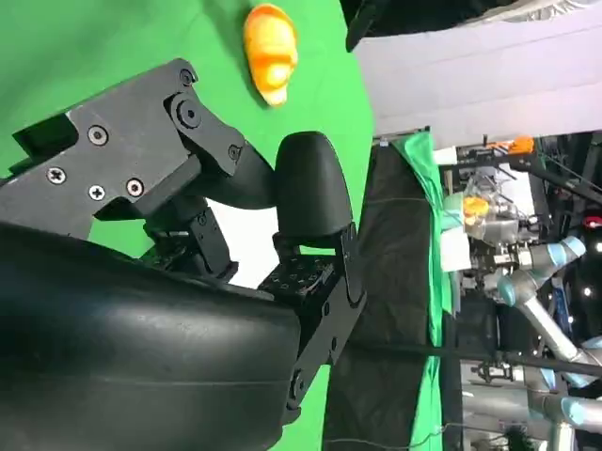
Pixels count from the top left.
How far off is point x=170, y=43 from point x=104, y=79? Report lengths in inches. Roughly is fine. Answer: ~3 inches.
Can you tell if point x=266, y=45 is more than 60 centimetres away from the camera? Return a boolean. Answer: False
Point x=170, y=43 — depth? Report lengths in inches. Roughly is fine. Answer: ~11 inches.
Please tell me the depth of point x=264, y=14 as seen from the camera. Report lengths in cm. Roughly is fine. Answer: ~37 centimetres.
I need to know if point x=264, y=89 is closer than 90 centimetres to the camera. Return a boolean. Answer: True
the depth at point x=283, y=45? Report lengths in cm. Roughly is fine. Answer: ~38 centimetres.
